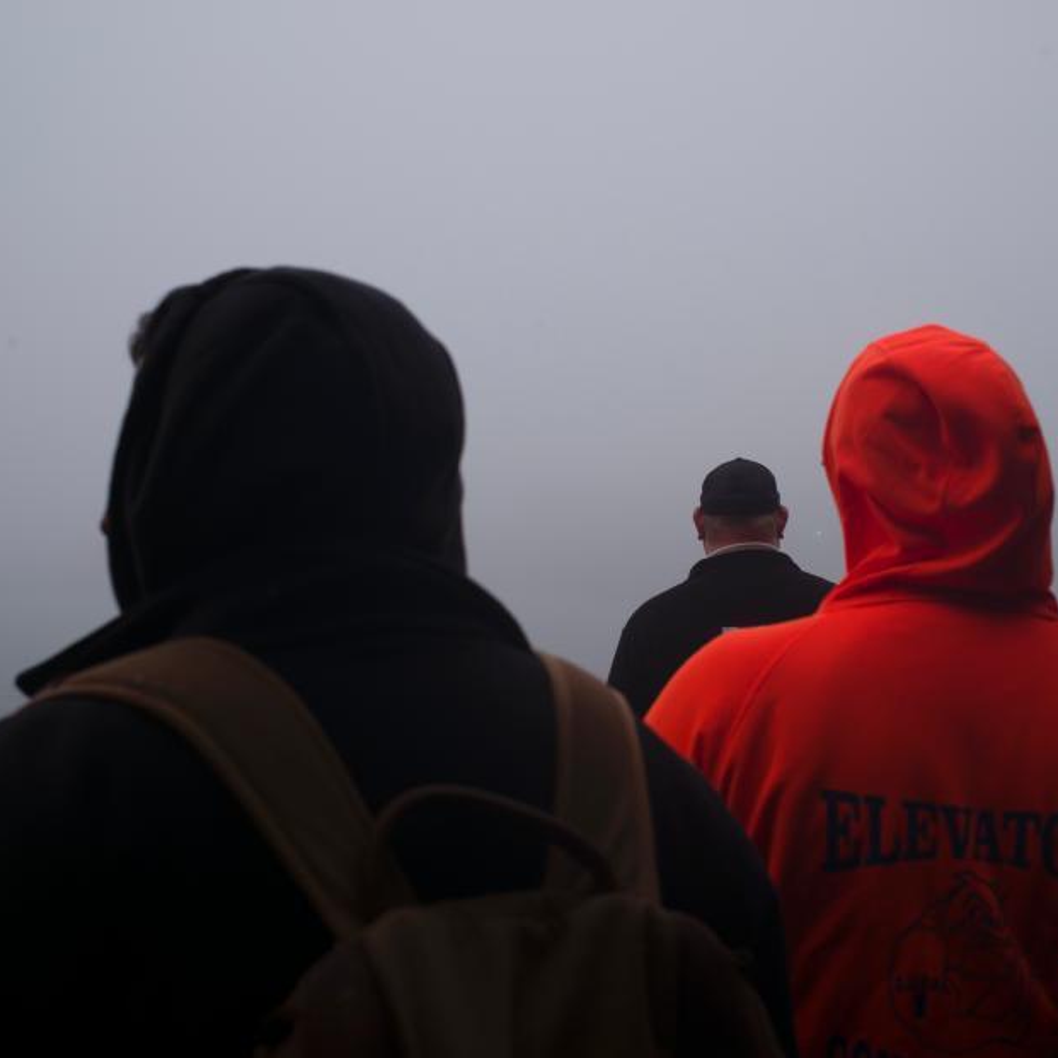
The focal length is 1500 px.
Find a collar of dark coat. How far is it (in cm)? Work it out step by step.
Pixel: (292, 609)
Opposite edges: (16, 680), (501, 603)
Apparent span = √((501 - 16)² + (680 - 603)²) = 491 px
Actual span ≈ 32.0 cm
Depth = focal length · actual span / apparent span = 1500 · 32.0 / 491 = 97.8 cm
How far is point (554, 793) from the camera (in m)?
0.969
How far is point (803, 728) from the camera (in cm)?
144.7
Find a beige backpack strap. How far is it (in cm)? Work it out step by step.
Pixel: (254, 757)
Opposite edges: (149, 651), (363, 920)
Apparent span = √((363 - 149)² + (920 - 651)²) = 344 px
Actual span ≈ 20.4 cm
Depth = focal length · actual span / apparent span = 1500 · 20.4 / 344 = 89.0 cm
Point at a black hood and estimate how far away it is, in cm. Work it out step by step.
Pixel: (281, 431)
Opposite edges: (115, 476), (455, 384)
Apparent span = √((455 - 115)² + (476 - 384)²) = 352 px
Actual span ≈ 23.6 cm
Depth = focal length · actual span / apparent span = 1500 · 23.6 / 352 = 100.6 cm
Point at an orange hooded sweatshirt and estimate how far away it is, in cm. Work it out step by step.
Pixel: (960, 745)
Opposite edges: (878, 341), (1026, 1052)
Apparent span = √((1026 - 878)² + (1052 - 341)²) = 726 px
Actual span ≈ 69.2 cm
Depth = focal length · actual span / apparent span = 1500 · 69.2 / 726 = 143.0 cm
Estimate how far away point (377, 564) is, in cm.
99.1
